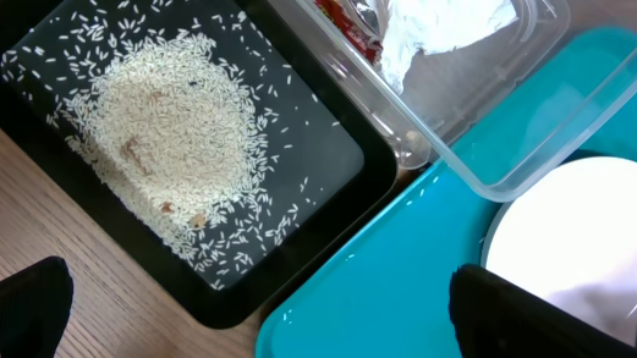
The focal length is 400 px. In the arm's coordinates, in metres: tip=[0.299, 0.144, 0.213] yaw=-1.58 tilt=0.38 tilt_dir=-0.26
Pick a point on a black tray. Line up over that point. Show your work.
Black tray: at (18, 11)
Spot straight below the gripper: (233, 158)
Offset right in the image ≈ -0.148 m
Offset up in the image ≈ 0.106 m
Image right, in the arm's axes = (cos(yaw), sin(yaw)) = (cos(-1.58), sin(-1.58)) = (-0.009, -1.000)
Image up, in the arm's axes = (-sin(yaw), cos(yaw)) = (1.000, -0.009)
Move = offset right · image right + offset up · image up = -0.148 · (-0.009, -1.000) + 0.106 · (1.000, -0.009) = (0.107, 0.147) m
Goal = tip + move = (0.299, 0.144) + (0.107, 0.147) = (0.406, 0.291) m
Length of the move = √(0.107² + 0.147²) = 0.182 m
Lined up before moving (within 0.02 m)? 0.182 ≥ 0.02, so no
